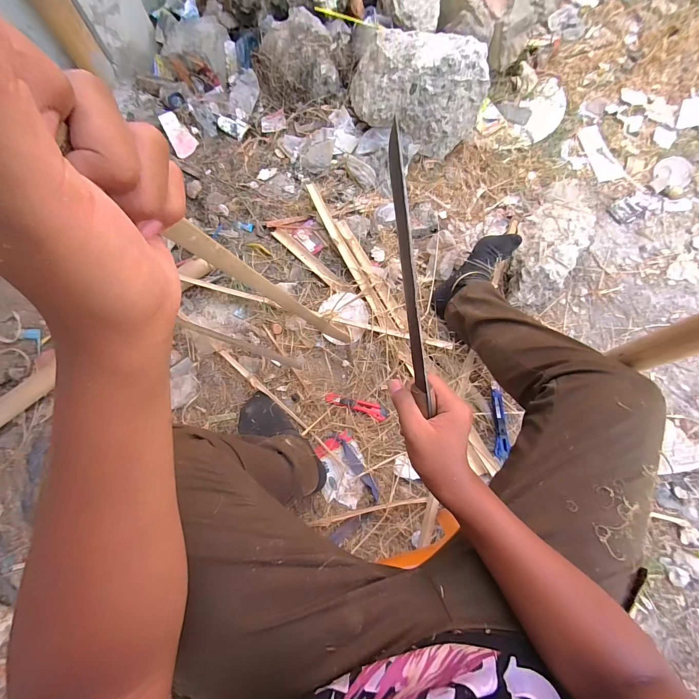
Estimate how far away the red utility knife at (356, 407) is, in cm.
73.0
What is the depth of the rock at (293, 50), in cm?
94.6
